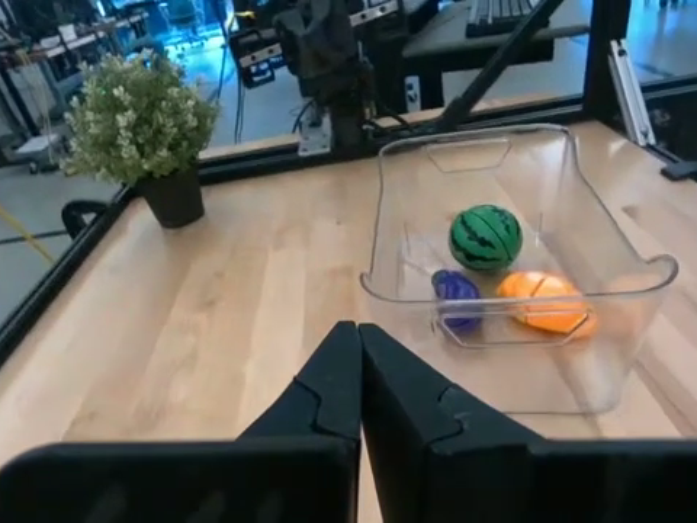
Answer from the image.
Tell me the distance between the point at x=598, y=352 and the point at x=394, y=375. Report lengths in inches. Taking depth into account, the point at x=598, y=352 and the point at x=394, y=375 are 9.8 inches apart.
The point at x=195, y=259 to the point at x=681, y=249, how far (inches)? Straight-line distance, the point at x=195, y=259 to the point at x=681, y=249: 19.5 inches.
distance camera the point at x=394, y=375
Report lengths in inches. From the lens, the point at x=394, y=375 is about 3.1 inches away.
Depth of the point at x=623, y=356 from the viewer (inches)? Judging by eye, the point at x=623, y=356 is 11.3 inches from the camera.
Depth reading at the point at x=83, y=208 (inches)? The camera is separated from the point at x=83, y=208 by 26.4 inches.
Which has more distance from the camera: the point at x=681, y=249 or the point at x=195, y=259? Measured from the camera, the farther of the point at x=195, y=259 and the point at x=681, y=249 is the point at x=195, y=259.
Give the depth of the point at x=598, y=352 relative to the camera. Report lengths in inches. Measured from the camera, the point at x=598, y=352 is 11.1 inches away.
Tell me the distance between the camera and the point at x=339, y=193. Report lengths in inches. The z-distance from the camera to the point at x=339, y=193 is 25.2 inches.
